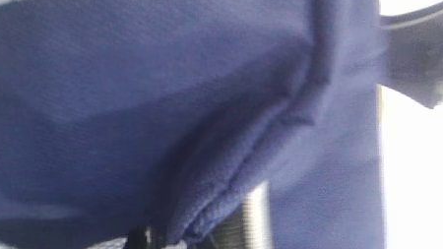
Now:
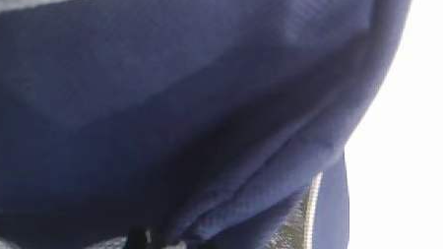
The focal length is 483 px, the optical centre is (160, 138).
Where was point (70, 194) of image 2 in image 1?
[67, 200]
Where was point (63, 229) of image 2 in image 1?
[65, 236]
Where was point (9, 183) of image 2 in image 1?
[1, 193]
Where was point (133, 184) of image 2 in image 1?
[134, 187]
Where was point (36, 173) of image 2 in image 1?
[29, 181]
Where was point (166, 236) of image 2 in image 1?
on the gripper
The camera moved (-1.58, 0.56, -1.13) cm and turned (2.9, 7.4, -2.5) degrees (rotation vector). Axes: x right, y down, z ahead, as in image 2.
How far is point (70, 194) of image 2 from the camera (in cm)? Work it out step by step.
Match in image 1: (67, 200)
Lens distortion: small
Corrected for the turn = (67, 200) rotated by (-2.9, -7.4, 2.5) degrees = (-4, 222)
Disparity in x = -4 - 70 = -74 px
Pixels from centre = -4 - 160 = -164 px
Depth = (focal length * move right - pixels from centre * move ahead) / disparity = (483 * (-1.58) - (-164) * (-1.13)) / (-74) = (-763.14 - 185.32) / (-74) = -948.46 / (-74) = 12.8 cm
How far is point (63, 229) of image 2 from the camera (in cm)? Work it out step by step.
Match in image 1: (65, 236)
Lens distortion: small
Corrected for the turn = (65, 236) rotated by (-2.9, -7.4, 2.5) degrees = (-8, 260)
Disparity in x = -8 - 63 = -71 px
Pixels from centre = -8 - 160 = -168 px
Depth = (focal length * move right - pixels from centre * move ahead) / disparity = (483 * (-1.58) - (-168) * (-1.13)) / (-71) = (-763.14 - 189.84) / (-71) = -952.98 / (-71) = 13.4 cm
